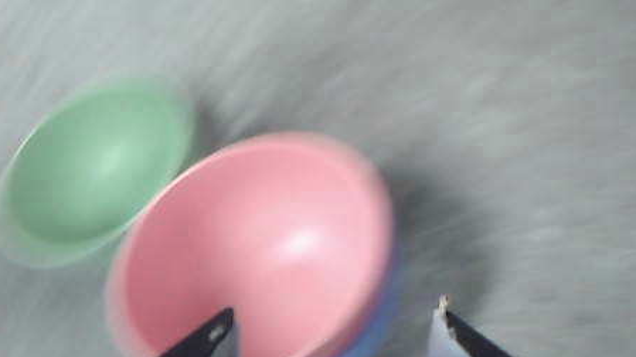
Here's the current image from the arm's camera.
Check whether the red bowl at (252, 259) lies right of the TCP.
no
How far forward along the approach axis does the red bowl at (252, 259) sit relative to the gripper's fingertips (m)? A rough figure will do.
0.24 metres
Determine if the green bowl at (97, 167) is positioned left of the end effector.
yes
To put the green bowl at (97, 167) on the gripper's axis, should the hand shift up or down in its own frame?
down
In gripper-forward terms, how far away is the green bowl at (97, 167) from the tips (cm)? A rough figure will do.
39 centimetres
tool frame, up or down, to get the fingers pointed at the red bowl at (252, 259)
down
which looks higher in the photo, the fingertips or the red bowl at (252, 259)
the red bowl at (252, 259)
